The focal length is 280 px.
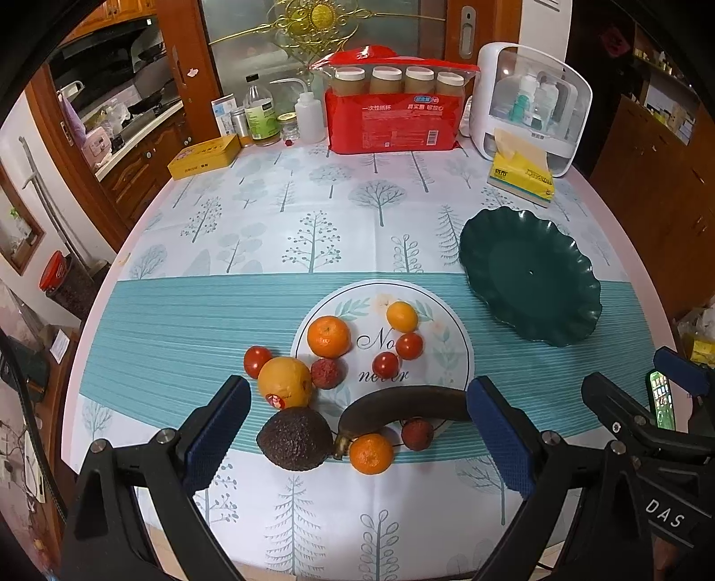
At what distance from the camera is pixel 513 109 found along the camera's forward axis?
0.401m

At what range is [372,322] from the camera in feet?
1.024

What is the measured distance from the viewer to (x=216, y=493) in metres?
0.211

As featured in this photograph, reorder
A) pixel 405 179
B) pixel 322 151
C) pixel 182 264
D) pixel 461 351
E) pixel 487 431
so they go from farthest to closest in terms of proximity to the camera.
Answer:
pixel 322 151
pixel 405 179
pixel 182 264
pixel 461 351
pixel 487 431

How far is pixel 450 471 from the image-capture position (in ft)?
0.725

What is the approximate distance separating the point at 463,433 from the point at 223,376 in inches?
10.56

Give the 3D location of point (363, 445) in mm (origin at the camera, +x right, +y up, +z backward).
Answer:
(7, -122, -214)

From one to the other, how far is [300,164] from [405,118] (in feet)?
0.772

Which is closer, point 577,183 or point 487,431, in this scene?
point 487,431

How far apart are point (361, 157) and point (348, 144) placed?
4.0cm

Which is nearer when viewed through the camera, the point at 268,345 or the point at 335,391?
the point at 335,391

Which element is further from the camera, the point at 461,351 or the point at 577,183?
the point at 577,183

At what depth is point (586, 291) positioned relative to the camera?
29.9 centimetres

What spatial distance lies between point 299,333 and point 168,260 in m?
0.291

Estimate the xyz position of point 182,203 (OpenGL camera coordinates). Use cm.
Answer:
(-37.3, 21.4, -47.8)

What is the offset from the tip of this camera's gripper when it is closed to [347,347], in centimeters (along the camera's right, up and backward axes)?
(-0.8, -1.1, -15.3)

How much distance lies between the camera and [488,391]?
93 mm

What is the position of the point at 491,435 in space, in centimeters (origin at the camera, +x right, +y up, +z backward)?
(5.0, -4.8, -8.3)

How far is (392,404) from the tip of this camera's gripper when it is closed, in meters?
0.123

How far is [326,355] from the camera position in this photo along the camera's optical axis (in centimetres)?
27.3

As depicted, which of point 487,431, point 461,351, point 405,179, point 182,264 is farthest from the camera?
point 405,179

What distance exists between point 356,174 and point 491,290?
32.3 cm

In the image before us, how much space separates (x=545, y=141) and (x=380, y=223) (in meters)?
0.425

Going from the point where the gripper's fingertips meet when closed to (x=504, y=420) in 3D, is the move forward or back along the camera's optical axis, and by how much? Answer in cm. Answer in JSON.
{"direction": "back", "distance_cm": 5.4}

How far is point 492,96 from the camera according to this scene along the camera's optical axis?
375mm

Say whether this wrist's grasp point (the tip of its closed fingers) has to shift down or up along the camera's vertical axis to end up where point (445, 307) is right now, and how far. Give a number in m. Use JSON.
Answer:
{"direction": "up", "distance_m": 0.030}

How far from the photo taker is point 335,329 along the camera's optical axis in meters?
0.273
